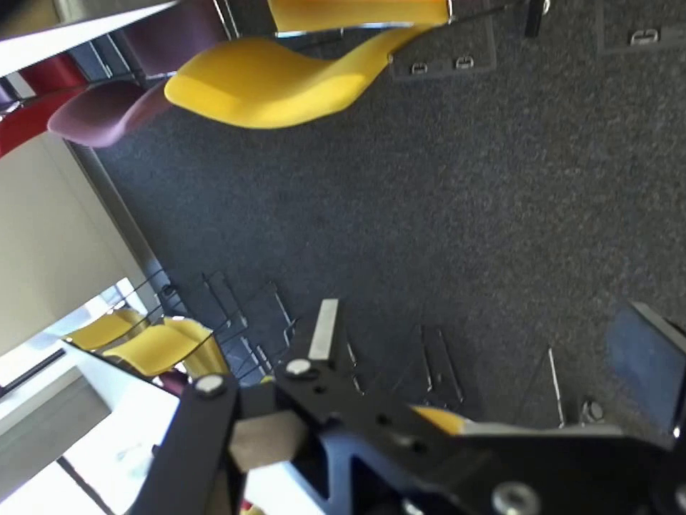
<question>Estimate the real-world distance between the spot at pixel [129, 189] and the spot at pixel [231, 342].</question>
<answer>1.1 m</answer>
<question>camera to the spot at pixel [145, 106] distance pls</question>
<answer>1.2 m</answer>
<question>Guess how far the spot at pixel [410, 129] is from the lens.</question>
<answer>1.5 m</answer>
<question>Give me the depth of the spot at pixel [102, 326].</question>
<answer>2.4 m</answer>
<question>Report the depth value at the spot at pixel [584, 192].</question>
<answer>1.3 m</answer>
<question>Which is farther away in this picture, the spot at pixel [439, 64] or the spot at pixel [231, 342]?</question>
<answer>the spot at pixel [231, 342]</answer>
